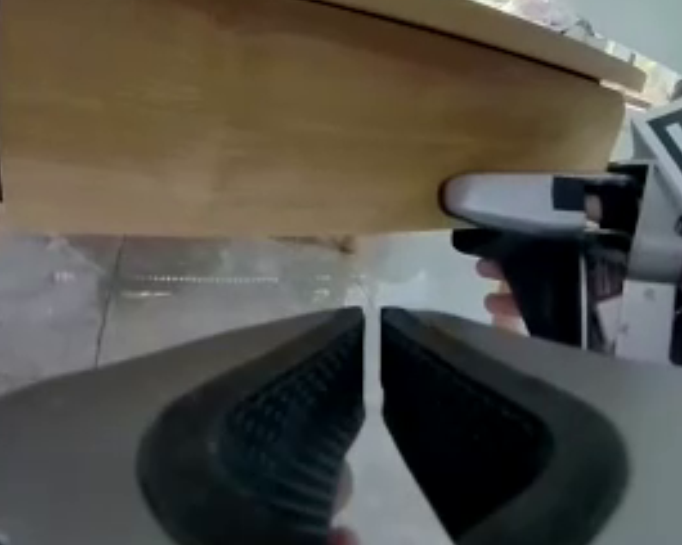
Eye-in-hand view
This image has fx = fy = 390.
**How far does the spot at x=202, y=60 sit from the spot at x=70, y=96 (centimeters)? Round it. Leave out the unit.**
5

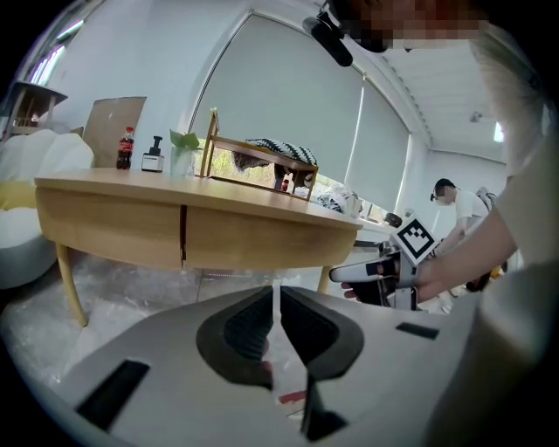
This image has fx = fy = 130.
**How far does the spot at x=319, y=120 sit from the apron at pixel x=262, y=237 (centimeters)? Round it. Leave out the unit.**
152

